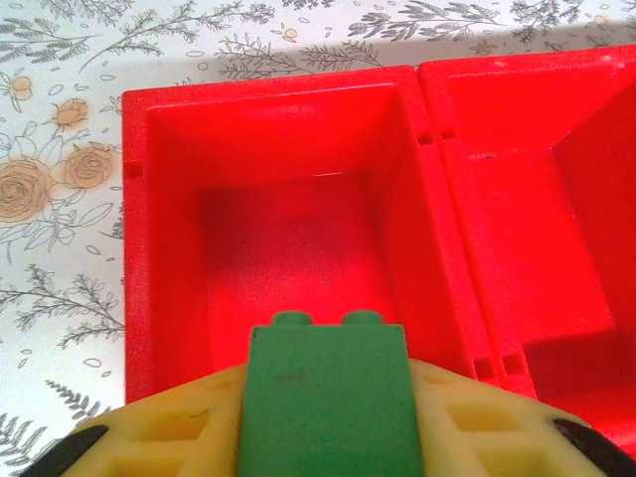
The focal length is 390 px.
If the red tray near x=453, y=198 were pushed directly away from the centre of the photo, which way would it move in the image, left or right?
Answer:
right
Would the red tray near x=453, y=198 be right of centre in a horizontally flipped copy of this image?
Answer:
no
